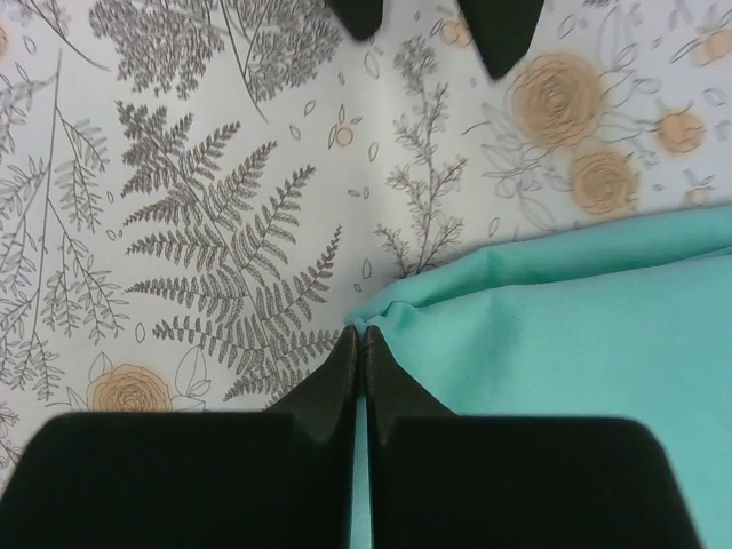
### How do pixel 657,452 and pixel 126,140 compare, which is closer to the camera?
pixel 657,452

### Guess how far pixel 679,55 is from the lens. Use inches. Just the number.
7.4

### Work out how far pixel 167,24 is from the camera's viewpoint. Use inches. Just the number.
7.5

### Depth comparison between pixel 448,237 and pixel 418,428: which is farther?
pixel 448,237

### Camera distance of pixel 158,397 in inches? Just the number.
8.3

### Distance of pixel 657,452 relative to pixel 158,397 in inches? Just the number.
8.6

